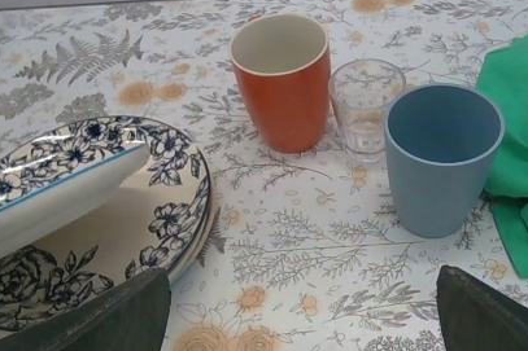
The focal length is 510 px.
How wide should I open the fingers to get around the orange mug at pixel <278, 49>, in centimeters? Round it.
7 centimeters.
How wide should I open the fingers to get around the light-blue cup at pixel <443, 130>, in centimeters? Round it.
7 centimeters.
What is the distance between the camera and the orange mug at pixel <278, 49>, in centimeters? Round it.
45 centimeters.
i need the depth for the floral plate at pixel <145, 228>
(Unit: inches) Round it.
16 inches.
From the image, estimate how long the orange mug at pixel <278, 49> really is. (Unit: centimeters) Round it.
12 centimeters.
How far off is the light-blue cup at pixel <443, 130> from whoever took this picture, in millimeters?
380 millimeters.
